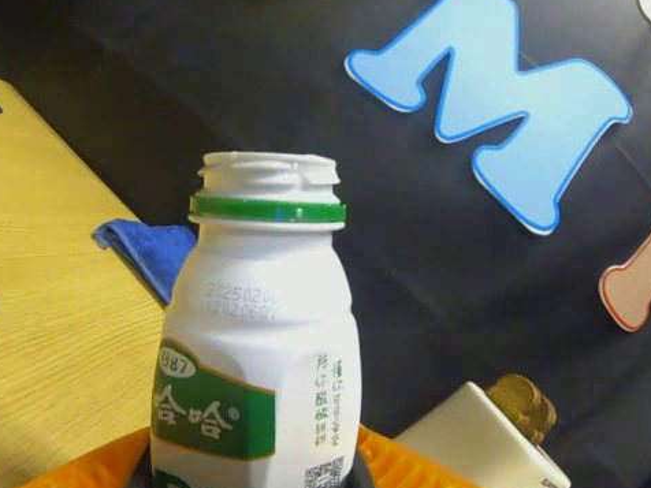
The spot at pixel x=159, y=271 is at a depth of 0.442 m.
The spot at pixel x=86, y=224 sits 0.440 m from the camera.
The spot at pixel x=488, y=334 has a depth from the camera of 0.540 m.
The direct distance between the spot at pixel x=410, y=44 and the spot at pixel x=11, y=223 works out to 0.514 m.
The distance from the camera to the spot at pixel x=410, y=44 is 0.500 m.
Between the spot at pixel x=41, y=425 and the spot at pixel x=86, y=224, the distance is 0.308 m.
